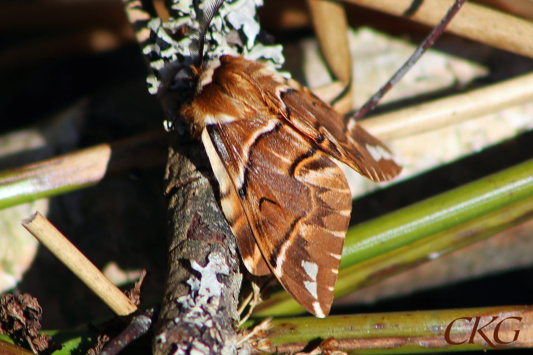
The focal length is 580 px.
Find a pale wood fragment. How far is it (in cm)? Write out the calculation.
Location: (79, 264)
Opposite edges: (29, 218), (131, 313)
Size in pixels = sqrt((131 - 29)**2 + (313 - 218)**2) = 139 px
Actual size ~ 1.7 cm
Depth = focal length * actual size / size in pixels = 580 * 1.7 / 139 = 7.1 cm
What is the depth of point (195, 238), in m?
0.068
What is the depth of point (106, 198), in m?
0.100
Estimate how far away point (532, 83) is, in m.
0.096
